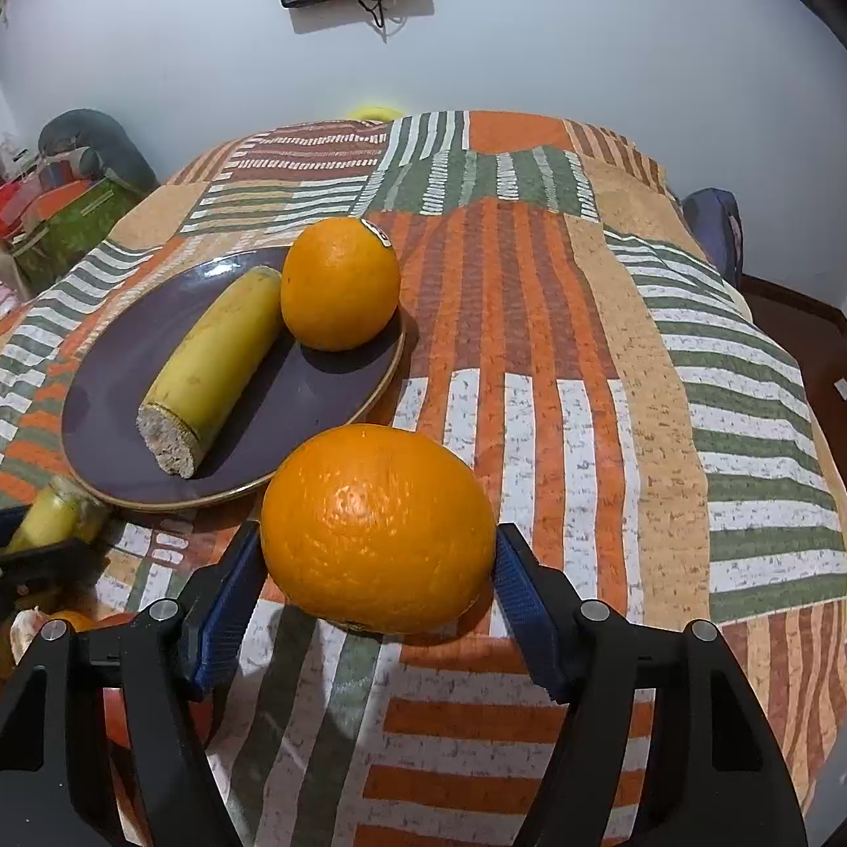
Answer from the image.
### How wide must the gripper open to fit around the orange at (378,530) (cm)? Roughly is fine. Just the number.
6

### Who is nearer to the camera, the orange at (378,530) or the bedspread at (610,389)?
orange

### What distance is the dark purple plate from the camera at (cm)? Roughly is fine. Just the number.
18

